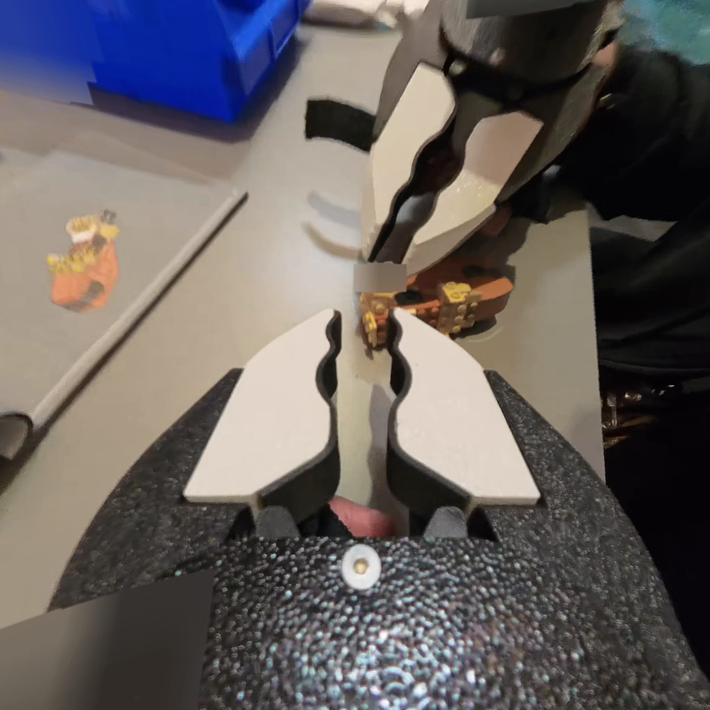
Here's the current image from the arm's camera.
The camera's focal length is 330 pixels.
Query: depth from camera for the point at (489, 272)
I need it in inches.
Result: Approx. 8.0 inches
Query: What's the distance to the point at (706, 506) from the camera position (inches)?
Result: Approx. 6.5 inches
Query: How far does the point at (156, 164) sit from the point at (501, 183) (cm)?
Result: Approx. 23.5 centimeters
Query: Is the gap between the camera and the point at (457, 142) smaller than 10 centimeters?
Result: No
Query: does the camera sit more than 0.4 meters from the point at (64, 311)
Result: No
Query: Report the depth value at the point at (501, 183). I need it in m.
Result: Approx. 0.148 meters
